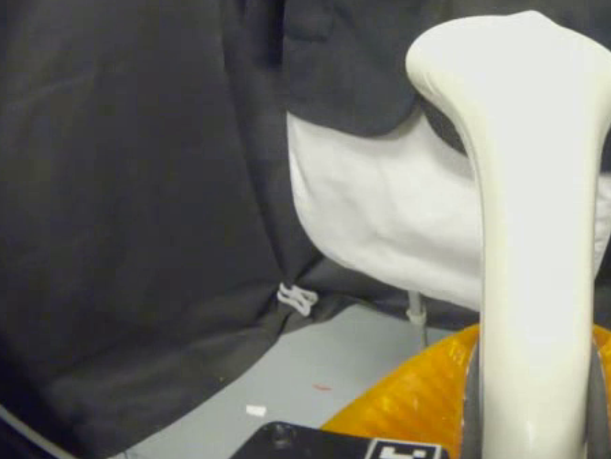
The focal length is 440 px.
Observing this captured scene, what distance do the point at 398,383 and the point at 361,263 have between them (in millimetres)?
358

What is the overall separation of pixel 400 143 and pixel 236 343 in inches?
52.26

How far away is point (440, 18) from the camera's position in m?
0.285

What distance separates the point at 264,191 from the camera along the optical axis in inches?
52.35

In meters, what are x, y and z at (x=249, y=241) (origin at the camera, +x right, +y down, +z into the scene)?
(-0.184, 0.048, 1.396)

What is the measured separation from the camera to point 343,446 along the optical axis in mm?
83

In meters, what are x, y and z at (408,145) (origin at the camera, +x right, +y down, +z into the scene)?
(0.087, -0.082, 0.357)

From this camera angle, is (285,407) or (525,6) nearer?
(525,6)

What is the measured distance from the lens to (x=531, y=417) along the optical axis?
9.5 cm

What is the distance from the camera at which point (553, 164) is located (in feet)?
0.381

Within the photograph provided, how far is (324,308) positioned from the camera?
159.6 centimetres

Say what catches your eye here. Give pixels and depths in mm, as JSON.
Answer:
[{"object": "pale grey floor", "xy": [298, 380], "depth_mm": 1365}]

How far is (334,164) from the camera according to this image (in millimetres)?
417

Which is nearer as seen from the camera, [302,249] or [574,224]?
[574,224]

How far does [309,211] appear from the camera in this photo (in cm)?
48.7

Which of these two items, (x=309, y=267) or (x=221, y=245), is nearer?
(x=221, y=245)

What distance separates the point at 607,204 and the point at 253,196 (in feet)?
3.667

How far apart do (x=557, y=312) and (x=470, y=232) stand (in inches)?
10.59
